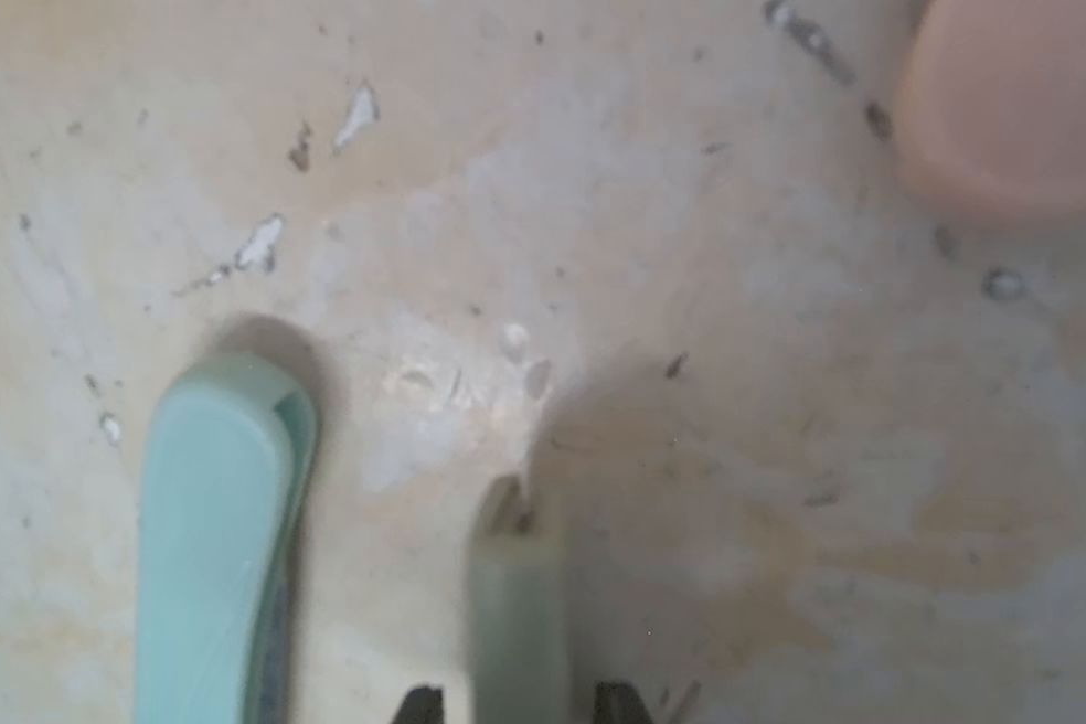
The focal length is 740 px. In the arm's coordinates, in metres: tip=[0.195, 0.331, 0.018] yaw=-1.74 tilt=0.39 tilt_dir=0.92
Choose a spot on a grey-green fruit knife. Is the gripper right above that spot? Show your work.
Grey-green fruit knife: pixel (519, 609)
Where the gripper would land: (530, 699)
Offset right in the picture: about 0.002 m
Offset up in the picture: about 0.020 m
Picture right, in the arm's axes = (cos(yaw), sin(yaw)) = (cos(-1.74), sin(-1.74)) = (-0.168, -0.986)
Picture up, in the arm's axes = (-sin(yaw), cos(yaw)) = (0.986, -0.168)
Move = offset right * picture right + offset up * picture up = 0.002 * (-0.168, -0.986) + 0.020 * (0.986, -0.168) = (0.019, -0.005) m
New position = tip + move = (0.195, 0.331) + (0.019, -0.005) = (0.214, 0.326) m
Length of the move = sqrt(0.019^2 + (-0.005)^2) = 0.01965 m
Lined up (within 0.02 m)? 0.01965 < 0.02, so yes
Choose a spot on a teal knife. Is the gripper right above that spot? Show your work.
Teal knife: pixel (215, 631)
Where the gripper would land: (530, 699)
Offset right in the picture: about -0.043 m
Offset up in the picture: about 0.003 m
Picture right, in the arm's axes = (cos(yaw), sin(yaw)) = (cos(-1.74), sin(-1.74)) = (-0.168, -0.986)
Picture up, in the arm's axes = (-sin(yaw), cos(yaw)) = (0.986, -0.168)
Move = offset right * picture right + offset up * picture up = -0.043 * (-0.168, -0.986) + 0.003 * (0.986, -0.168) = (0.010, 0.042) m
New position = tip + move = (0.195, 0.331) + (0.010, 0.042) = (0.205, 0.373) m
Length of the move = sqrt(0.010^2 + 0.042^2) = 0.043 m
Lined up (within 0.02 m)? 0.043 >= 0.02, so no
